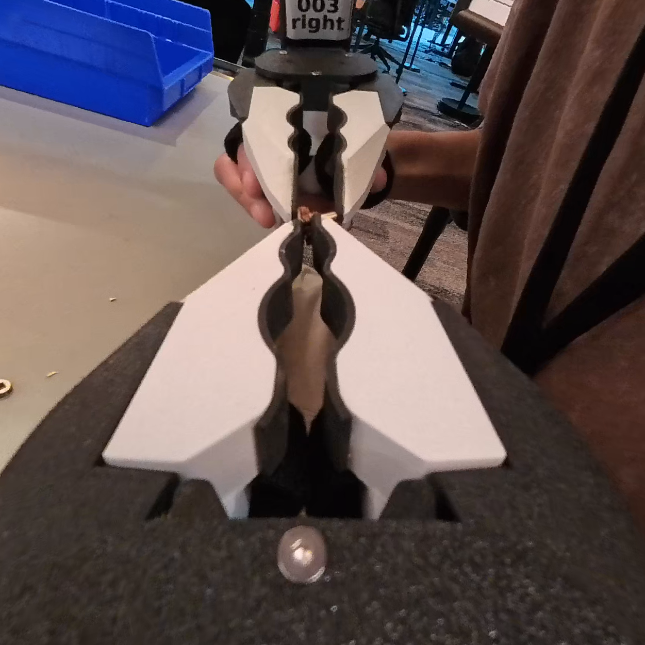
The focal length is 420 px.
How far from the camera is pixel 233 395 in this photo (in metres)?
0.076

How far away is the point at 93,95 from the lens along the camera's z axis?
41.7cm

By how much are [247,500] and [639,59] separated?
0.246 metres

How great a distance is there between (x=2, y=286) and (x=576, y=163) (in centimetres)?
31.8

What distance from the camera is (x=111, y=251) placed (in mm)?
295

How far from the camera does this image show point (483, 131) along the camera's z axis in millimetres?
232

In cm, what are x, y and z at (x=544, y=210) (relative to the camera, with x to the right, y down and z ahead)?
(10.2, -5.3, 18.9)

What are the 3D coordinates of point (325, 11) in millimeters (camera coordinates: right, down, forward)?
(2, -181, 218)

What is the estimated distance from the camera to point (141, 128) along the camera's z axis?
0.438 meters

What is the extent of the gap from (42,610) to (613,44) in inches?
8.97

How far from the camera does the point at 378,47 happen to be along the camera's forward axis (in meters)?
3.946

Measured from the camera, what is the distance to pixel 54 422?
7.1 cm

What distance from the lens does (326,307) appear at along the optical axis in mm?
108

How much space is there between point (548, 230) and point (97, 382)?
184 millimetres

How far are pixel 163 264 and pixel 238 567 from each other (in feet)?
0.920

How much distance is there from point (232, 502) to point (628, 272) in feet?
0.501

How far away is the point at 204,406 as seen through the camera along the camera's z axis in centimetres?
7.4

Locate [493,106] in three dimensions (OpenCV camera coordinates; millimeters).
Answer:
(97, -123, 223)
